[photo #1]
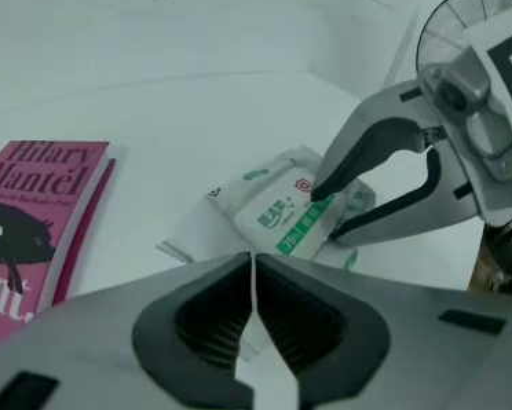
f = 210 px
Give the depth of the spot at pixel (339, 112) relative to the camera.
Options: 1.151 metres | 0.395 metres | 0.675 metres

0.395 metres

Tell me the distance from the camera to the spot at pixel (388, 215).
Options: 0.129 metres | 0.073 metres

0.129 metres

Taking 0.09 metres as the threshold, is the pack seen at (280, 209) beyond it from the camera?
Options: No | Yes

Yes

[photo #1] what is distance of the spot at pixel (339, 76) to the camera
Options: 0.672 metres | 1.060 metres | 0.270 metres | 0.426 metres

0.672 metres

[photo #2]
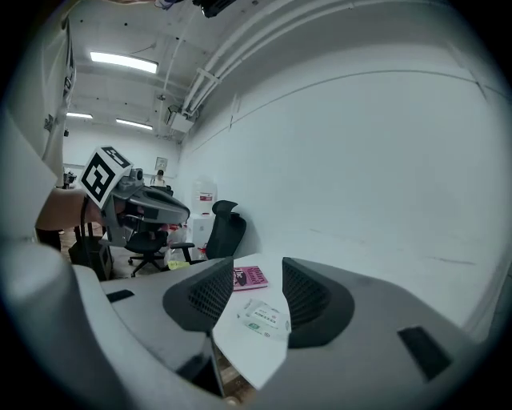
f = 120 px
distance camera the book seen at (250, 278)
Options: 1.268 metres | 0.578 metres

0.578 metres

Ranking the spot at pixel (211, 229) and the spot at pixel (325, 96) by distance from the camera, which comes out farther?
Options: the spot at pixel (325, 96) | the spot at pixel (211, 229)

the spot at pixel (211, 229)

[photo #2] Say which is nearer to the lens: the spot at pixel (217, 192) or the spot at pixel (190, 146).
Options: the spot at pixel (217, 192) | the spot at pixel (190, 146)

the spot at pixel (217, 192)

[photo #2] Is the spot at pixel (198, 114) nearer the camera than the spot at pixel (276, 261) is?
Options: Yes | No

No

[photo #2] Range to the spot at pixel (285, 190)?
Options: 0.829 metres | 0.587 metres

0.829 metres

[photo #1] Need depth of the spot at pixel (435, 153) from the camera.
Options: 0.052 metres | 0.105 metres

0.105 metres

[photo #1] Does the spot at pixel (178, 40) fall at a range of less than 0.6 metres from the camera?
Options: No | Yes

Yes

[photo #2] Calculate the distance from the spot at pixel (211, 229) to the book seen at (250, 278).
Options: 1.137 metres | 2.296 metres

1.137 metres

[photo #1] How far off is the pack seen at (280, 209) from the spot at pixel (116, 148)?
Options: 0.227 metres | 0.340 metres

0.227 metres

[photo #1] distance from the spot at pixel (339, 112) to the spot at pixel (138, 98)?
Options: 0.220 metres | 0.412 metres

0.412 metres

